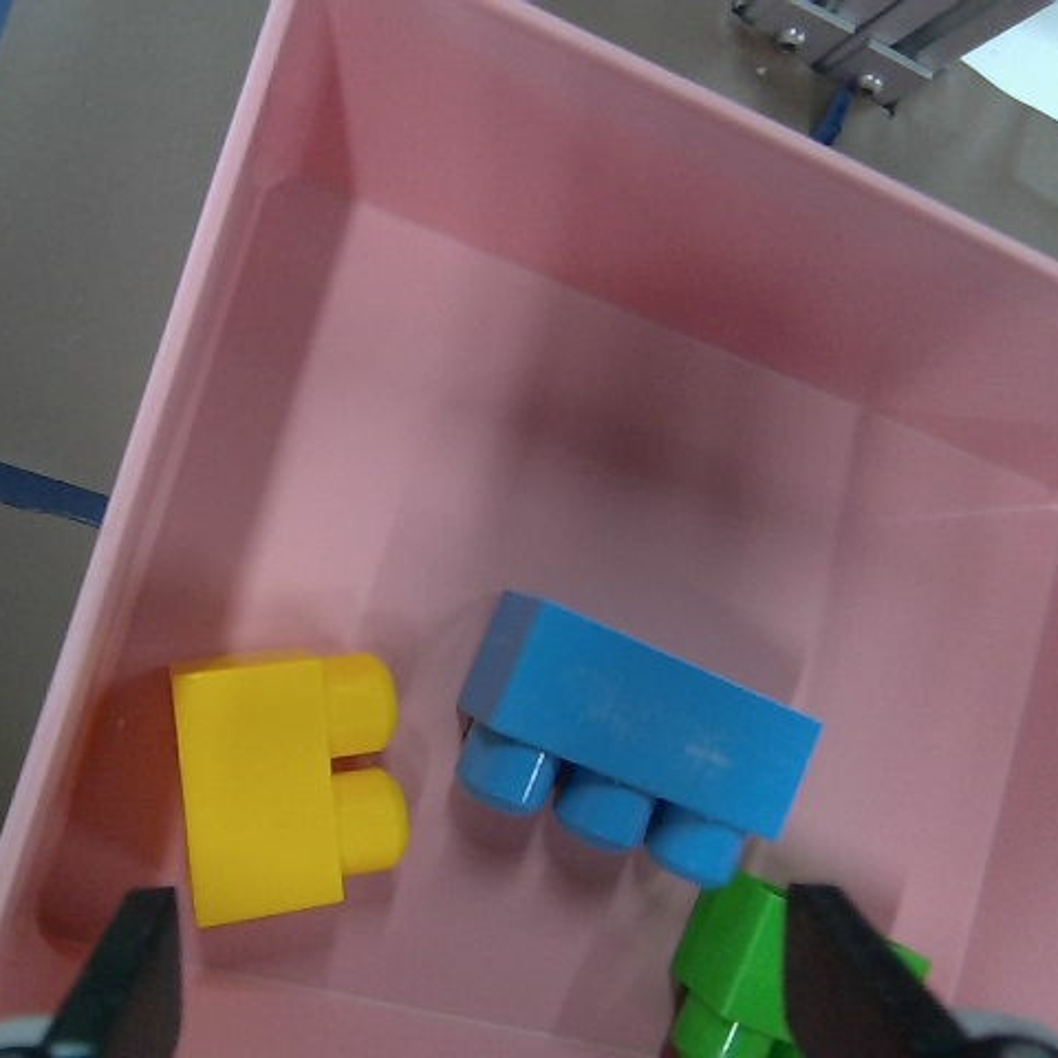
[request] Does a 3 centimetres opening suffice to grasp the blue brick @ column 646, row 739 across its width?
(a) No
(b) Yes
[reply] (a) No
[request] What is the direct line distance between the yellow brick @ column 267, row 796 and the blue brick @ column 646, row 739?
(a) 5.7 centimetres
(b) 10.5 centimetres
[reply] (b) 10.5 centimetres
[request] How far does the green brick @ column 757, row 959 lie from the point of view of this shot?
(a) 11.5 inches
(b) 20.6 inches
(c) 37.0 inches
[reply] (a) 11.5 inches
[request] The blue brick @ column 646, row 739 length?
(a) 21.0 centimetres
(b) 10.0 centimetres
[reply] (b) 10.0 centimetres
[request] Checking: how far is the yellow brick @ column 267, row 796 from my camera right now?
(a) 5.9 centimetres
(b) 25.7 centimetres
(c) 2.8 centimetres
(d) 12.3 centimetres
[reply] (b) 25.7 centimetres
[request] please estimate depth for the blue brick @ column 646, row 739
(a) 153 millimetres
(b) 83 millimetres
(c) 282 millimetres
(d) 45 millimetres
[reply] (c) 282 millimetres
